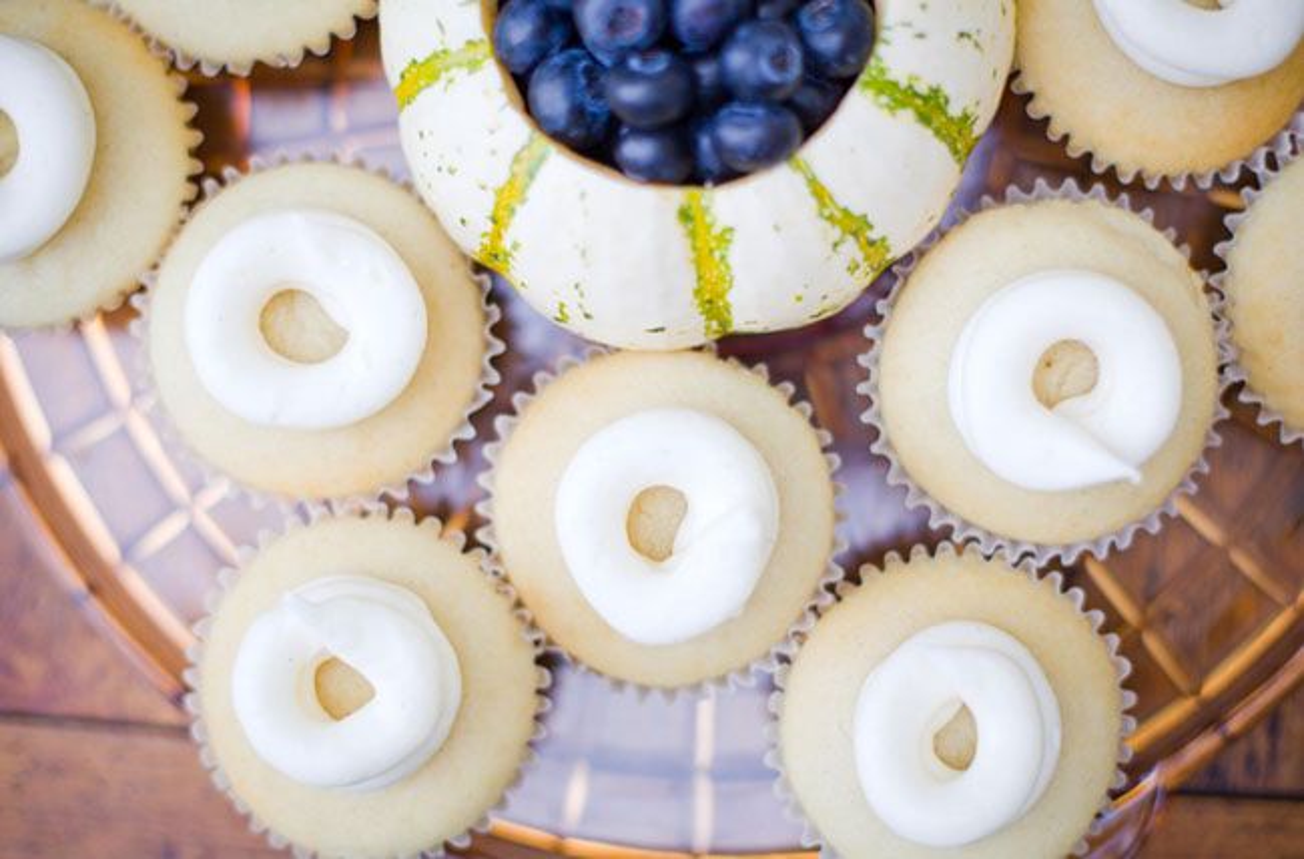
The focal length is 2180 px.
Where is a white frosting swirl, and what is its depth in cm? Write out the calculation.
Pixel: (342, 296)
Opposite edges: (185, 308), (424, 332)
Size in pixels = √((424 − 185)² + (332 − 308)²) = 240 px
Real size ≈ 4.5 cm
Depth = focal length × real size ÷ size in pixels = 2180 × 4.5 ÷ 240 = 40.9 cm
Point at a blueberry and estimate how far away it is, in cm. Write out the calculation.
Pixel: (570, 99)
Opposite edges: (556, 55), (584, 147)
Size in pixels = √((584 − 556)² + (147 − 55)²) = 96 px
Real size ≈ 1.6 cm
Depth = focal length × real size ÷ size in pixels = 2180 × 1.6 ÷ 96 = 36.3 cm
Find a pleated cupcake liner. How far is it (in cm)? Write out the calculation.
Pixel: (957, 520)
Opposite edges: (1006, 191), (1050, 560)
Size in pixels = √((1050 − 1006)² + (560 − 191)²) = 372 px
Real size ≈ 7.3 cm
Depth = focal length × real size ÷ size in pixels = 2180 × 7.3 ÷ 372 = 42.8 cm
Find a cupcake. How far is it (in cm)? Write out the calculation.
Pixel: (1048, 376)
Opposite edges: (971, 536), (1124, 203)
Size in pixels = √((1124 − 971)² + (536 − 203)²) = 366 px
Real size ≈ 6.9 cm
Depth = focal length × real size ÷ size in pixels = 2180 × 6.9 ÷ 366 = 41.1 cm
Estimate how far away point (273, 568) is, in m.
0.428
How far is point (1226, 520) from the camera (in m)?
0.447
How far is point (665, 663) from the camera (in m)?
0.423
